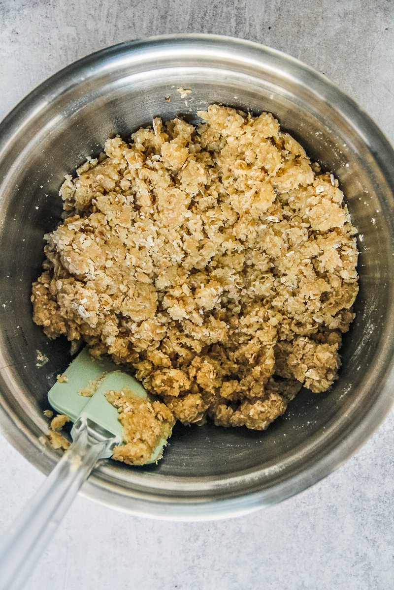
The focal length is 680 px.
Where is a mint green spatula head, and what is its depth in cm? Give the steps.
Location: (97, 401)
Edge pixels: (64, 371), (166, 442)
Apparent size = √((166 - 64)² + (442 - 371)²) = 124 px
Real size ≈ 6.0 cm
Distance = focal length × real size / apparent size = 680 × 6.0 / 124 = 32.9 cm
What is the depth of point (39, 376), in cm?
33.1
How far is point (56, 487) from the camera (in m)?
0.293
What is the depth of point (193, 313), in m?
0.336
